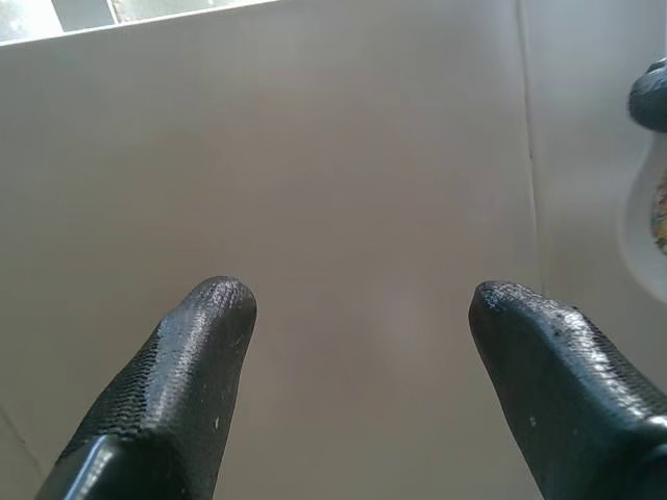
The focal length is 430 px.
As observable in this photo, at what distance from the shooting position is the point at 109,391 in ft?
0.20

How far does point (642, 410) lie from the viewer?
0.184 ft

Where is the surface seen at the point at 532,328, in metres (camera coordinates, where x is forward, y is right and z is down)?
(0.076, 0.035, 0.014)

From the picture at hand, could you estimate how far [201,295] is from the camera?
8.9 cm

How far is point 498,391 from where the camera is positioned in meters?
0.09

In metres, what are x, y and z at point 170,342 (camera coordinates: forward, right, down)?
(0.069, -0.027, 0.015)

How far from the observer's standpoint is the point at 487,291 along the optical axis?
0.10m

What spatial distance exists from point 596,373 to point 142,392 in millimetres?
66

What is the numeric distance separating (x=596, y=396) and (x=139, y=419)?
64 millimetres

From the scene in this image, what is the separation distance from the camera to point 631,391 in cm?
5.9

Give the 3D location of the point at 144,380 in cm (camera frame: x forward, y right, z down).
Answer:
(6.1, -2.8, 1.9)

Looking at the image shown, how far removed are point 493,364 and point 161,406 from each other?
67mm

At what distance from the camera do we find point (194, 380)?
65 mm

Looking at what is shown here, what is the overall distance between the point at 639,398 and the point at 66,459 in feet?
0.25

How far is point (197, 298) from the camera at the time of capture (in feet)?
0.29

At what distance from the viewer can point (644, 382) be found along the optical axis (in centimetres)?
6.0
